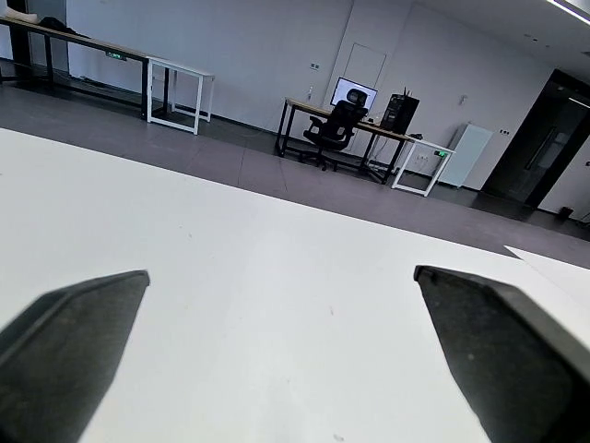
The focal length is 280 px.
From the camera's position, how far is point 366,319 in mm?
221

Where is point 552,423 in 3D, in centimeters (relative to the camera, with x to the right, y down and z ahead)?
(4.3, 3.0, 4.5)

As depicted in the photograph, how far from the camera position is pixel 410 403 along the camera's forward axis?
0.168 m

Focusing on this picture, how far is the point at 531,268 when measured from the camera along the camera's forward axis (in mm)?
439

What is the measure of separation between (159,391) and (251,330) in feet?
0.203

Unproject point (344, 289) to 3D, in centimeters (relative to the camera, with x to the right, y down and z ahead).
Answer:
(4.7, 4.1, 24.7)

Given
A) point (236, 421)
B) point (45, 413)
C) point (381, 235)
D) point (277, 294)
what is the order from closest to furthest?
point (45, 413), point (236, 421), point (277, 294), point (381, 235)

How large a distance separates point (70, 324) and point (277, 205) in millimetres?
311

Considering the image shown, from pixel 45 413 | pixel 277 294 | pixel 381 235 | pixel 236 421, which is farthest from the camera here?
pixel 381 235

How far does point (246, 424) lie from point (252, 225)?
0.197 m

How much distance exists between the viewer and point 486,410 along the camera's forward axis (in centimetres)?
6.1

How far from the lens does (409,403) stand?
6.63 inches

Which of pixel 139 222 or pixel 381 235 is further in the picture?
pixel 381 235

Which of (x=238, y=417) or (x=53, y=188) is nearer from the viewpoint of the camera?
(x=238, y=417)

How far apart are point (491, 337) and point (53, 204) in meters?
0.313

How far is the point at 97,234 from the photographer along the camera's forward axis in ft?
0.733

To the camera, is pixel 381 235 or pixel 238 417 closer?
pixel 238 417

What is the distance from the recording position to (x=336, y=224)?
363mm

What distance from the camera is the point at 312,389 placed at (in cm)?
15.9

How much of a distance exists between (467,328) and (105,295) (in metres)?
0.094

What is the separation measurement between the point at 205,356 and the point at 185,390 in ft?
0.070

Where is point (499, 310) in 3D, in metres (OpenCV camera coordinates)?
(0.047, 0.015, 0.063)

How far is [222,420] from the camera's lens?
134 mm
